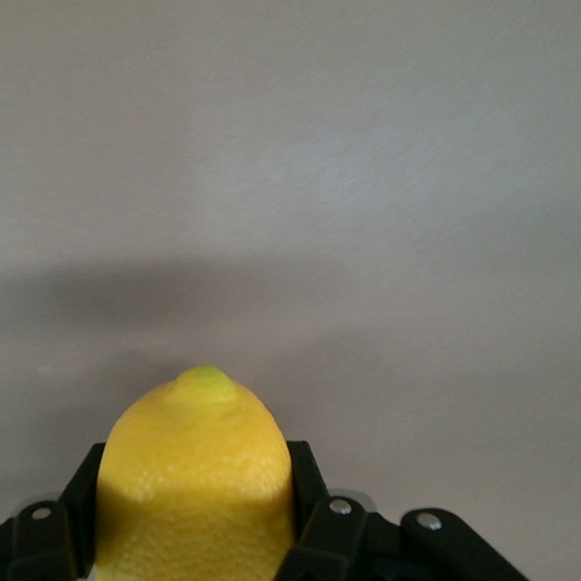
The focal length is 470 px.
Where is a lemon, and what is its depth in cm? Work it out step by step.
Pixel: (195, 483)
Opposite edges: (98, 473), (291, 473)
Size in pixels = 291 − 98 = 193 px
Real size ≈ 5.5 cm
Distance from the camera = focal length × real size / size in pixels = 470 × 5.5 / 193 = 13.4 cm
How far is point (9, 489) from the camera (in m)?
0.227
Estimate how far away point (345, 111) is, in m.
0.203
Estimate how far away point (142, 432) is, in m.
0.138
